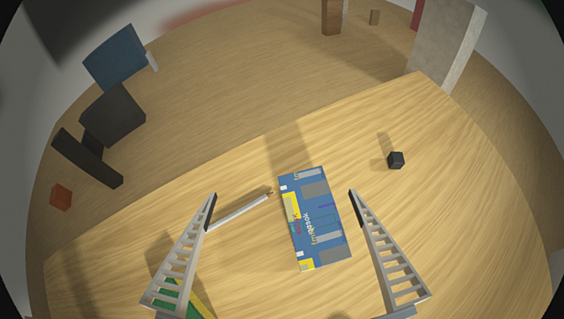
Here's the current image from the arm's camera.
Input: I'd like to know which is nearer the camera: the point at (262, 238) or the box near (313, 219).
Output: the box near (313, 219)
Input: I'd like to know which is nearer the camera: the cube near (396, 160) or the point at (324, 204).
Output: the point at (324, 204)
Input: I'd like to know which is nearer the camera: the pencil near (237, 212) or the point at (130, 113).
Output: the pencil near (237, 212)
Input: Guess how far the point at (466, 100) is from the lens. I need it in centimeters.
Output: 114.0 centimeters
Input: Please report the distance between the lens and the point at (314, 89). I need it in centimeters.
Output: 128.2 centimeters
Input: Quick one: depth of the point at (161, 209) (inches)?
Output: 10.2 inches
